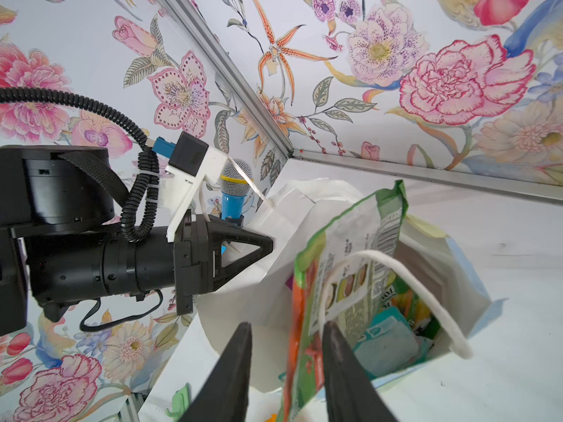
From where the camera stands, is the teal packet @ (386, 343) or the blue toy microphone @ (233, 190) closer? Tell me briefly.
The teal packet, by the look of it.

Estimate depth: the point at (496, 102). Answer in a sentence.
I'd say 31.6 centimeters.

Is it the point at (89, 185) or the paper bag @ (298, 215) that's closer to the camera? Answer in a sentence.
The point at (89, 185) is closer.

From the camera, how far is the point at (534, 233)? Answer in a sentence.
The camera is 33.2 centimeters from the point at (534, 233).

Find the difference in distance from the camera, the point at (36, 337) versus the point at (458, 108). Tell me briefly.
11.0 centimeters more distance.

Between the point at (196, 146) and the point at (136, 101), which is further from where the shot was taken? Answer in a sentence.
The point at (136, 101) is the farther one.

